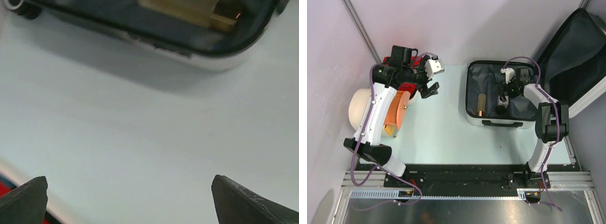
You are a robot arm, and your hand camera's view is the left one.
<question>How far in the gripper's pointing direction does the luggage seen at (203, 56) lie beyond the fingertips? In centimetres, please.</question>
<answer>22.7 centimetres</answer>
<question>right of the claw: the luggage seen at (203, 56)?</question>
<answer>yes</answer>
